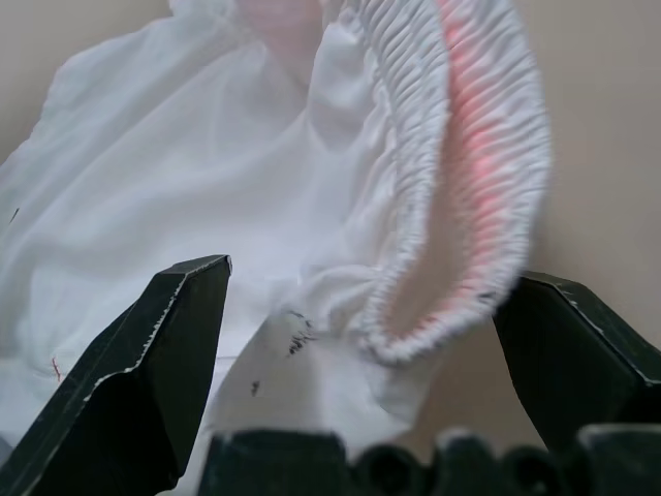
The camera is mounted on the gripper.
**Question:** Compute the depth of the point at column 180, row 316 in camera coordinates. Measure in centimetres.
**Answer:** 6.7

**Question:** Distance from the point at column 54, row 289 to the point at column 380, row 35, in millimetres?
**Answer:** 183

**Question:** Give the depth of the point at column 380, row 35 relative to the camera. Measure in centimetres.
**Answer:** 9.8

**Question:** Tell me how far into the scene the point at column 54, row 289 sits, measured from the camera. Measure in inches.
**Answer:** 7.5

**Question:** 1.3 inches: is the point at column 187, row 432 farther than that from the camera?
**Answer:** Yes.

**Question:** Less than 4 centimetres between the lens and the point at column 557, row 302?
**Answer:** No.

